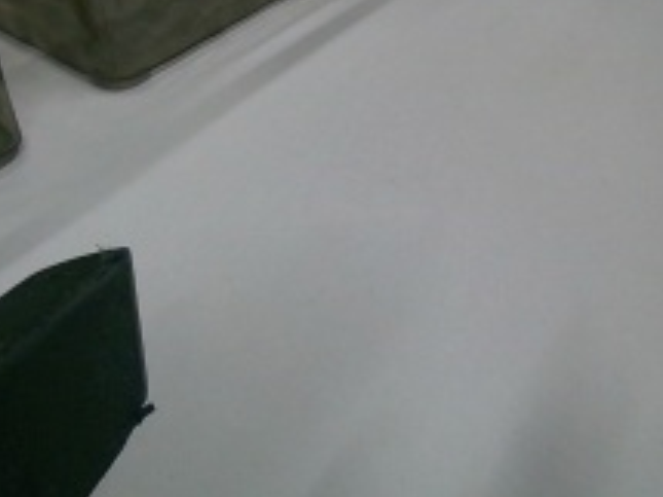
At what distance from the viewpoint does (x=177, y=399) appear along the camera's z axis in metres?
0.153

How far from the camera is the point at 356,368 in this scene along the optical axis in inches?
6.29

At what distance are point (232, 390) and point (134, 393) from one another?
0.072 m

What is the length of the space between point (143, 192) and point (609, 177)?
146mm

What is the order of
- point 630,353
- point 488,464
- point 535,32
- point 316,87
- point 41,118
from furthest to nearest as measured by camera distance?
point 535,32 → point 316,87 → point 41,118 → point 630,353 → point 488,464

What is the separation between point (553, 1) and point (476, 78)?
82mm

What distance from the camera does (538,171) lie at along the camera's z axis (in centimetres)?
21.2

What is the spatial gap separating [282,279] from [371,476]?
57mm

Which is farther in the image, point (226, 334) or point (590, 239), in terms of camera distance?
point (590, 239)

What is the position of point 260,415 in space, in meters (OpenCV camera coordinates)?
(-0.015, 0.036, 0.151)

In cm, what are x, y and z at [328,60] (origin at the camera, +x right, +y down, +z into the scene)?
(-0.1, -7.0, 24.8)

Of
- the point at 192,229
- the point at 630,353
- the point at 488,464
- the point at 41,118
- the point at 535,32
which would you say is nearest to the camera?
the point at 488,464

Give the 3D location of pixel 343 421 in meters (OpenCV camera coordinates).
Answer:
(0.003, 0.038, 0.151)

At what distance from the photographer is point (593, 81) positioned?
250mm

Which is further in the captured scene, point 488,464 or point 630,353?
point 630,353

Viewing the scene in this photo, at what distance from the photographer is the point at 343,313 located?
17.1 cm

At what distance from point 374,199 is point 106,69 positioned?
96 millimetres

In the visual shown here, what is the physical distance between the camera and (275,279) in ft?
0.580

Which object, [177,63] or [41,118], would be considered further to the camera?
[177,63]

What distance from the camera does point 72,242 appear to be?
18.2 cm

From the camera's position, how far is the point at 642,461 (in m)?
0.146

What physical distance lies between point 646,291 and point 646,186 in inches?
1.86

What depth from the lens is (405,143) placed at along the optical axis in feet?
0.714
